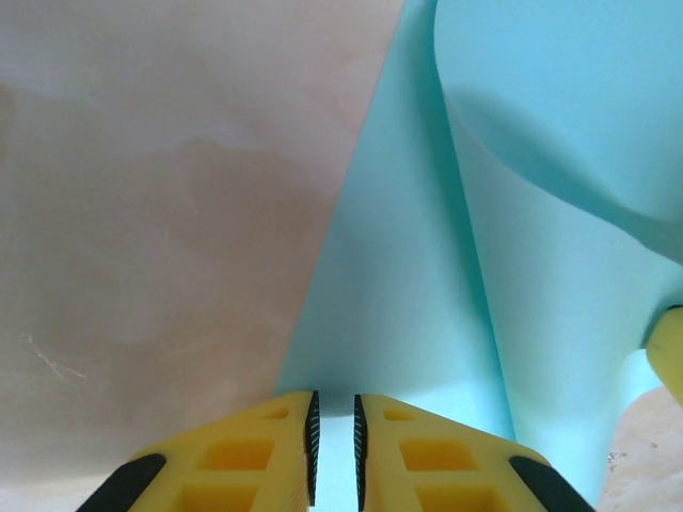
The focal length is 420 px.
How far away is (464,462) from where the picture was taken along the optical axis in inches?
2.66

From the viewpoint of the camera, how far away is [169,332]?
3.08 inches

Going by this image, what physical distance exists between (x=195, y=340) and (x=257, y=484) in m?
0.03

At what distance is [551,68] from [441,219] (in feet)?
0.11

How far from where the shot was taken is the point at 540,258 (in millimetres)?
87

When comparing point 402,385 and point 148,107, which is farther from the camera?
point 402,385

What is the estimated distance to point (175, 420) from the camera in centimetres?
8.6

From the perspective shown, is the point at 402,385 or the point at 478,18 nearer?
the point at 478,18

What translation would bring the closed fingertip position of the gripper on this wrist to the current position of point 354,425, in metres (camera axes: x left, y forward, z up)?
(-0.004, -0.003, -0.002)

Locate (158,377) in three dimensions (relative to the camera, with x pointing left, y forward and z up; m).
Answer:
(0.034, 0.081, -0.023)

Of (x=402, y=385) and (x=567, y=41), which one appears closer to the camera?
(x=567, y=41)

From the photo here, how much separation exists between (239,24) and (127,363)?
0.204ft

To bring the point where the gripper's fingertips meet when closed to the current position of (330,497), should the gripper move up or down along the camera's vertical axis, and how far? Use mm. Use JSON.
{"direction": "down", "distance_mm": 27}

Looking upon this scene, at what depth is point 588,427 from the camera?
11.0 centimetres

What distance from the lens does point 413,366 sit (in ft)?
0.32

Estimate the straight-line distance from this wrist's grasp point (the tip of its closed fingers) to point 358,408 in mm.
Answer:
10

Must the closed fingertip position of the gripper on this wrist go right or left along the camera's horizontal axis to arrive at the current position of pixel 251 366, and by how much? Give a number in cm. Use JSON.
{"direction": "left", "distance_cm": 1.8}

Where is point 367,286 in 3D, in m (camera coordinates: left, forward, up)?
(-0.007, 0.086, -0.005)

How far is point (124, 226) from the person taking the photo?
0.07 m

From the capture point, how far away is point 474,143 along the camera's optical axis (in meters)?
0.08

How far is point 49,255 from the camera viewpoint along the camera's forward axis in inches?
2.67

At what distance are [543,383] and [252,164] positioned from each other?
0.08 m

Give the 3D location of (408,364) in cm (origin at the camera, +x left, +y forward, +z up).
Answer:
(-1.7, 9.6, -2.4)

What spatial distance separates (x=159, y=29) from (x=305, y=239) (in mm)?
40
